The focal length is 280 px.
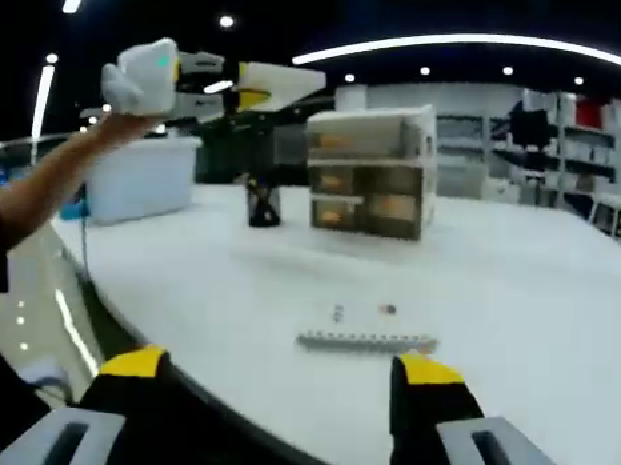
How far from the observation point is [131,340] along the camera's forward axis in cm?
24.9

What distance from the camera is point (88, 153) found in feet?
0.848

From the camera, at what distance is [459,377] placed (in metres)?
0.084

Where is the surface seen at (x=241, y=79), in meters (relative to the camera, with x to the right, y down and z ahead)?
(-0.077, -0.178, 0.287)

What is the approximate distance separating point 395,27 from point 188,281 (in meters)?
4.011

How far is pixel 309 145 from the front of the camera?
420mm

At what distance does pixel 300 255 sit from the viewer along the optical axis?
44.3 cm

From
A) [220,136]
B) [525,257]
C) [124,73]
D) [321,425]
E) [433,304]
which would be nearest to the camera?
[321,425]

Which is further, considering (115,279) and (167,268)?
(167,268)

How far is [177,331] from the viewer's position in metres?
0.230

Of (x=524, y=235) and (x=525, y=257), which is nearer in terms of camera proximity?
(x=525, y=257)

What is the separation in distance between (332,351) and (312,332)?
2.3 cm

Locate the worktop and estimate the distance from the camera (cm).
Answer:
(507, 296), 26.8 cm

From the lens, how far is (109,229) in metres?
0.636

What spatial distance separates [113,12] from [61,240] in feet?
10.833

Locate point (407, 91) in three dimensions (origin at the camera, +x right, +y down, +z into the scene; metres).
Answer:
(1.983, -2.784, 4.911)

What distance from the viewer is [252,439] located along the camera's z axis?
142 millimetres

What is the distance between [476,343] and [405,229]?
29.3 centimetres
